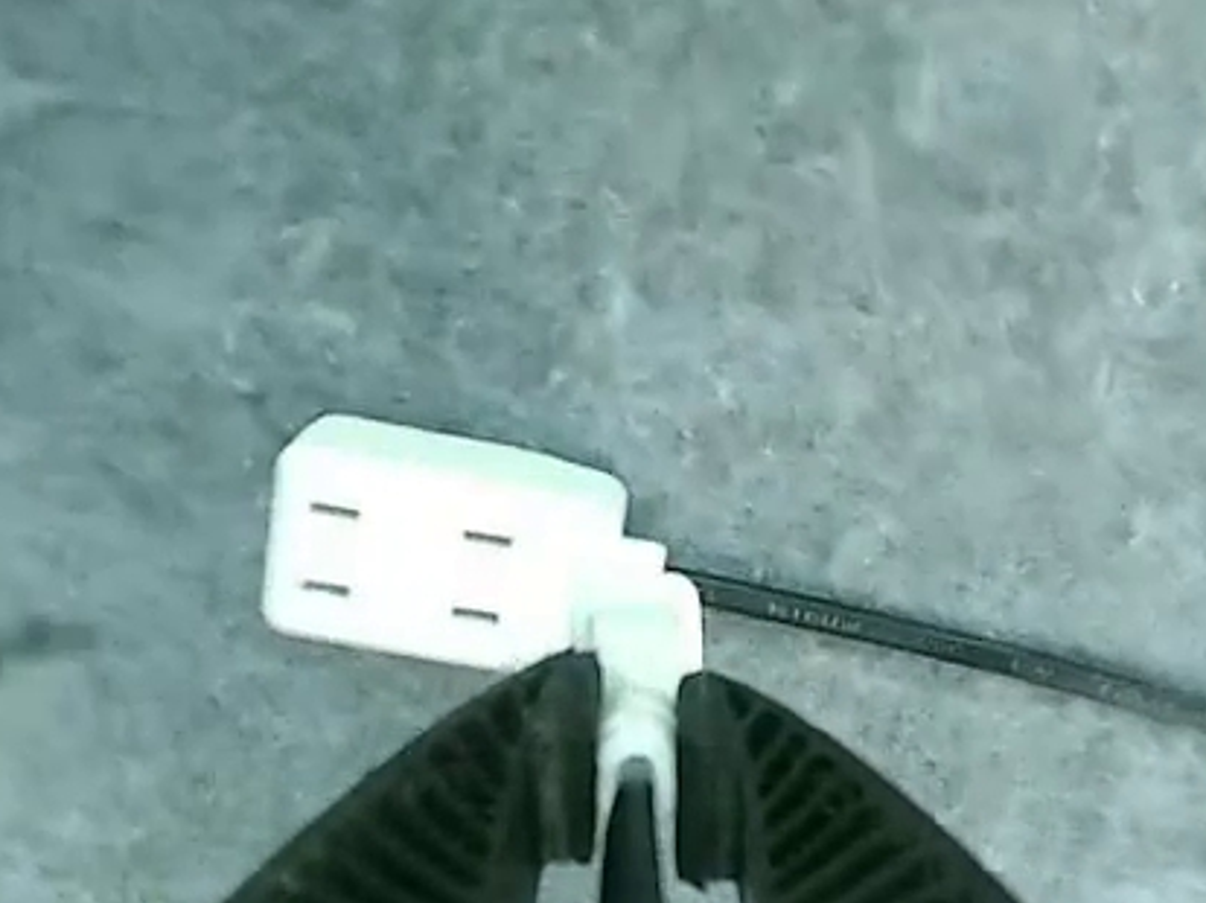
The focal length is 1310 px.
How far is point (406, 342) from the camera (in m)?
0.20
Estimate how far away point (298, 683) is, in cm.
21.4
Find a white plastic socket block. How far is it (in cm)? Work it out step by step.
Location: (426, 546)
Edge pixels: (441, 660), (481, 443)
Size in the image = √((481 − 441)² + (660 − 443)²) = 221 px
Actual size ≈ 3.2 cm
Depth = focal length × actual size / size in the image = 1310 × 3.2 / 221 = 19.0 cm
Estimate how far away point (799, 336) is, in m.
0.19
